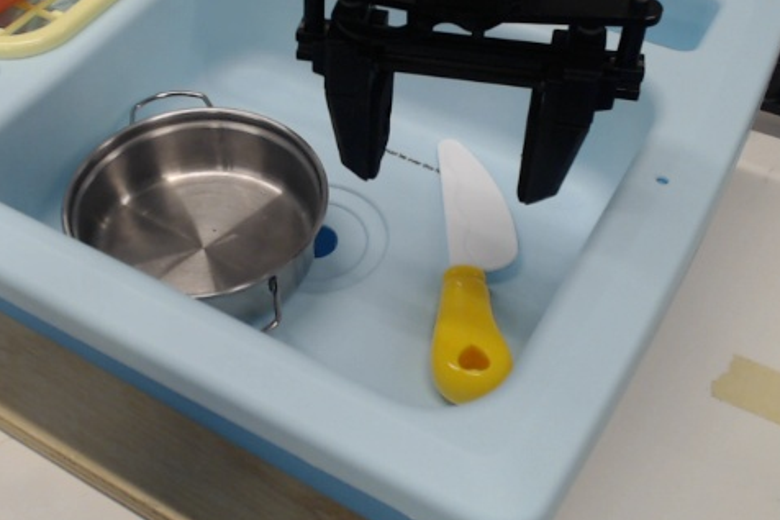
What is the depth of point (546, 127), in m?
0.28
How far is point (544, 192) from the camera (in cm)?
30.1
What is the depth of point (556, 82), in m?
0.28
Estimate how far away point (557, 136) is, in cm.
28.6
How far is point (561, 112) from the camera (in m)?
0.28
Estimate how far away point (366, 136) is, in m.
0.30
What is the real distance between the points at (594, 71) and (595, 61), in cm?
0.4
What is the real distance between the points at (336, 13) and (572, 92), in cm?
7.1
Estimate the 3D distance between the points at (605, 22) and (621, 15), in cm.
0.4
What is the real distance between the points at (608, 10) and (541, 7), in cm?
1.8
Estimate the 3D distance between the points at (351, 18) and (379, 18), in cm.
1.6
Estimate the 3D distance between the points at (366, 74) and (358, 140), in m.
0.03
